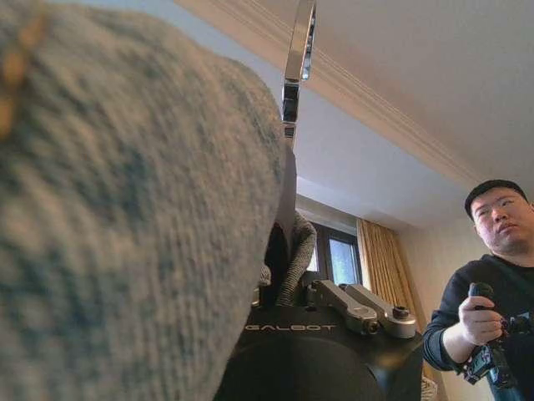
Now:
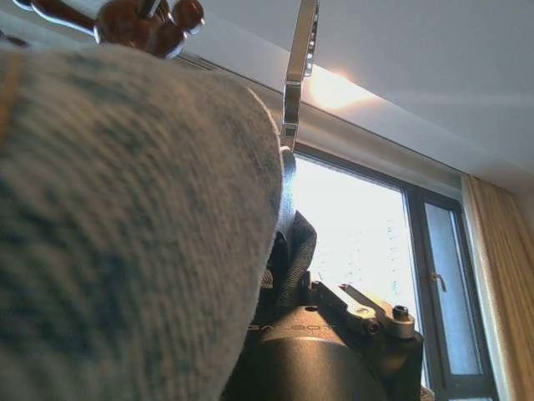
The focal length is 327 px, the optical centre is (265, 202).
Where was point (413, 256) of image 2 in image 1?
hidden
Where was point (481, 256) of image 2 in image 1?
[368, 283]
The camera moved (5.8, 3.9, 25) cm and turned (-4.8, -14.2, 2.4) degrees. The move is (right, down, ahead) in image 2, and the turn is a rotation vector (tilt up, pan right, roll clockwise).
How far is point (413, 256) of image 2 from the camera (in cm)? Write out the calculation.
Same point in image 1: hidden, so can't triangulate
Depth by eye ~ 225.5 cm
